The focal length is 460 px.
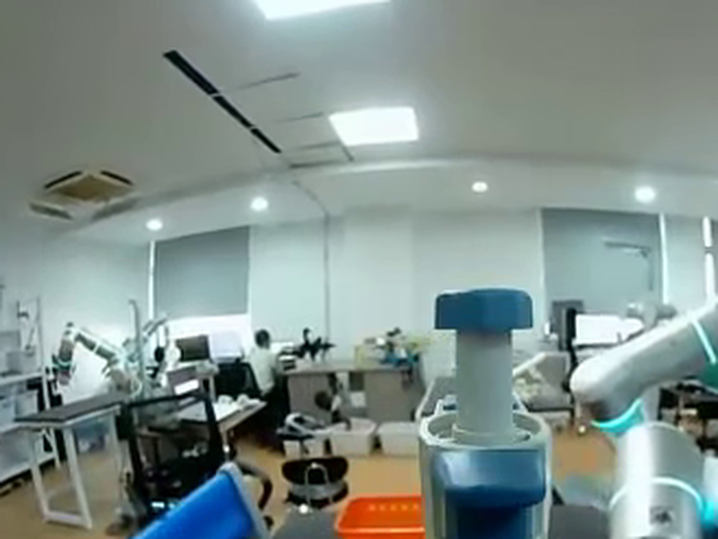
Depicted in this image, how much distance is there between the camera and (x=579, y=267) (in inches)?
207.68

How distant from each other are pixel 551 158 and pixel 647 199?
1691 millimetres

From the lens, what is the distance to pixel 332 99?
2.968 meters

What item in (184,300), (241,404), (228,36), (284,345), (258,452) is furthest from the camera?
(184,300)

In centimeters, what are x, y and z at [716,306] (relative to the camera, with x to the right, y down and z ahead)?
(54.2, 2.9, 55.9)

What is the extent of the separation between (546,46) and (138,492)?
2818mm

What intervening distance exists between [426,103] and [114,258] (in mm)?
4802

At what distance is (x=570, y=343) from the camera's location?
4795 millimetres

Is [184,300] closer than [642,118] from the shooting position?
No

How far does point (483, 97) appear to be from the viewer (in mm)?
2904

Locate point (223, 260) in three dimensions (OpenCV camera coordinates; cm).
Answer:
(-184.1, -18.7, 613.9)

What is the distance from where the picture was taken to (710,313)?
56.1 centimetres

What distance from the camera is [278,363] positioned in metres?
4.776

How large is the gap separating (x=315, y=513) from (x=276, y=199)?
432.7 cm

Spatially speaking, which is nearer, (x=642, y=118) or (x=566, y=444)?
(x=642, y=118)

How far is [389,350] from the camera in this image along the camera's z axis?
14.316ft

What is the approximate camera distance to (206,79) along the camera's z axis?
8.178 feet

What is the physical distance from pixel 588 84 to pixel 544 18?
79.4cm

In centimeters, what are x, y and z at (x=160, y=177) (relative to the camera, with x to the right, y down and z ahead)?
(-189.1, -93.7, 405.0)

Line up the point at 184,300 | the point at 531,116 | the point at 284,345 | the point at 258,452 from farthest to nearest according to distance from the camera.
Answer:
1. the point at 184,300
2. the point at 284,345
3. the point at 258,452
4. the point at 531,116

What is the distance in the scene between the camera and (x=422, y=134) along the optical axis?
362.4cm

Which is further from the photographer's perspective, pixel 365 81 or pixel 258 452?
pixel 258 452

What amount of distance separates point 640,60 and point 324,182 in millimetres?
3017
